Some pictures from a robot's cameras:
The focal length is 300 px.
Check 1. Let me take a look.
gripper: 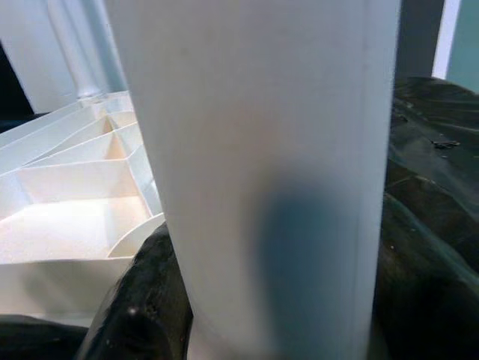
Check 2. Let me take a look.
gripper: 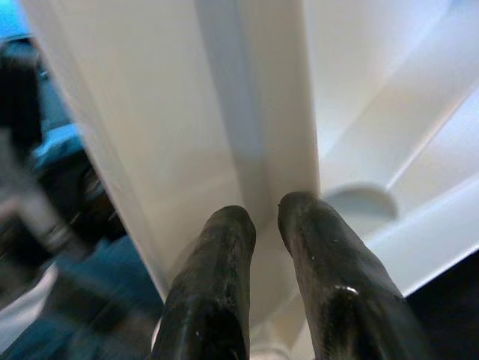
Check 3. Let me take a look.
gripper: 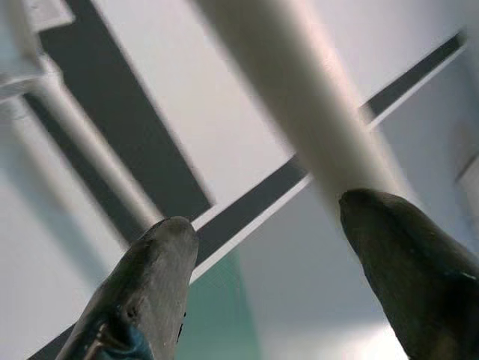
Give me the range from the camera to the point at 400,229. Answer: ~2.7 inches
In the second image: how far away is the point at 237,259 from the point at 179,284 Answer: ~0.6 inches
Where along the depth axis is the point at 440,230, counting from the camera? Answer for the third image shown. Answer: ~2.7 inches
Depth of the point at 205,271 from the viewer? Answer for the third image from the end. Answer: ~2.2 inches
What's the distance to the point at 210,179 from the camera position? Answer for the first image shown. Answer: ~2.1 inches
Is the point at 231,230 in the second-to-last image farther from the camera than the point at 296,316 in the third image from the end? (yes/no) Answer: Yes
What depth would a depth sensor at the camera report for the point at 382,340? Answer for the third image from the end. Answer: ~2.4 inches
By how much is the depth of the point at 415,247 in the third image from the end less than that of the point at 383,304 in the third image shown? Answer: 0.9 inches
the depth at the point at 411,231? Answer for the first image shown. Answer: ~2.4 inches
